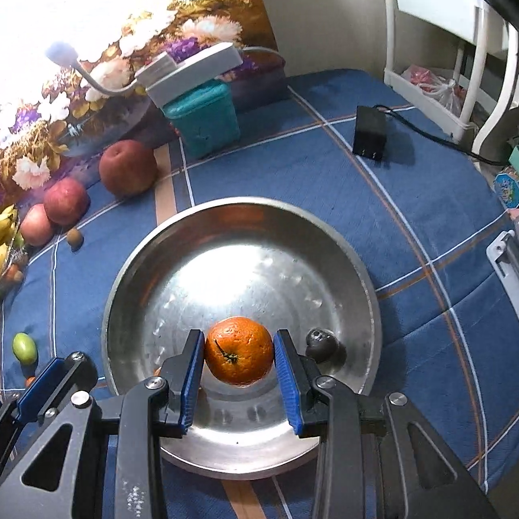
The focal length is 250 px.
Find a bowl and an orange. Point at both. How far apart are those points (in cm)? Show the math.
Bowl: pixel (246, 246), depth: about 22.8 cm
Orange: pixel (238, 350), depth: about 10.9 cm
Difference across the image: about 6.0 cm
Depth difference = 22.8 - 10.9 = 11.9 cm
Total distance = sqrt(difference across the image^2 + depth difference^2) = sqrt(6.0^2 + 11.9^2) = 13.3 cm
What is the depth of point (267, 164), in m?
0.263
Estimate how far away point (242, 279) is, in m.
0.221
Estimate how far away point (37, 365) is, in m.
0.247
